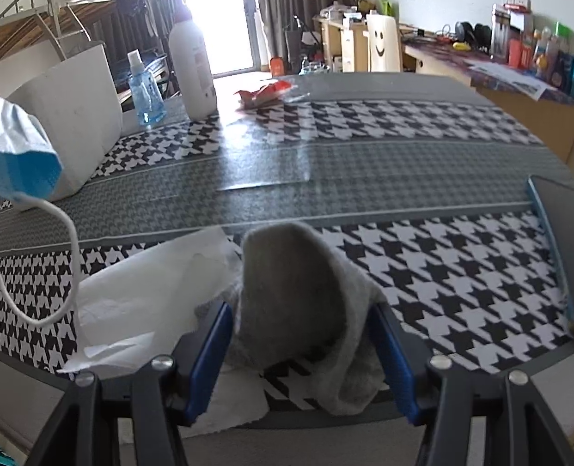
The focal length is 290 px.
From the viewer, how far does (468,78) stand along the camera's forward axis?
1.570 ft

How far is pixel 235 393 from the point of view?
0.12 metres

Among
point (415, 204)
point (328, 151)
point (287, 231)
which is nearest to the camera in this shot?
point (287, 231)

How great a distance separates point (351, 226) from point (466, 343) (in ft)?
0.34

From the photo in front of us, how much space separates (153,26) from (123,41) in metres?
0.68

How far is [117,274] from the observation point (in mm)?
153

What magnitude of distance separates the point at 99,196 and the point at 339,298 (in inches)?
11.25

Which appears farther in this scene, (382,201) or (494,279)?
(382,201)

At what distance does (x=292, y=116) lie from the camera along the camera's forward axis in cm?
32.9

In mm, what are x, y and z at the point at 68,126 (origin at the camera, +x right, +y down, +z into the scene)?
(-268, -129, 250)

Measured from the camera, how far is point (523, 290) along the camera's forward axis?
0.13 metres

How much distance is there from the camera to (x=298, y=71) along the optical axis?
2.93 metres

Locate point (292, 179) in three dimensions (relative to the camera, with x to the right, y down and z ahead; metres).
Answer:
(0.004, -0.044, 0.232)

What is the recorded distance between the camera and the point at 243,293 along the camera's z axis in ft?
0.34

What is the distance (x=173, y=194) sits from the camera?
0.791 feet

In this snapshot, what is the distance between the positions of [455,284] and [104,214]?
0.975 ft

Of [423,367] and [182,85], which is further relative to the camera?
[182,85]

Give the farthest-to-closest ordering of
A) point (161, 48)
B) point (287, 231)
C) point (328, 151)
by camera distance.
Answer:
point (161, 48) > point (328, 151) > point (287, 231)

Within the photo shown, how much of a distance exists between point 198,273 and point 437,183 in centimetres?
19.4

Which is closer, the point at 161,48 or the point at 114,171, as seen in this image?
the point at 114,171

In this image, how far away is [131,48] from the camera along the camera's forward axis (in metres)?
2.79

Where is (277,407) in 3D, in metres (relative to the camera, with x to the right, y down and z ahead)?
(-0.005, 0.080, 0.112)

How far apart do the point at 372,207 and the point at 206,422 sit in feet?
0.56
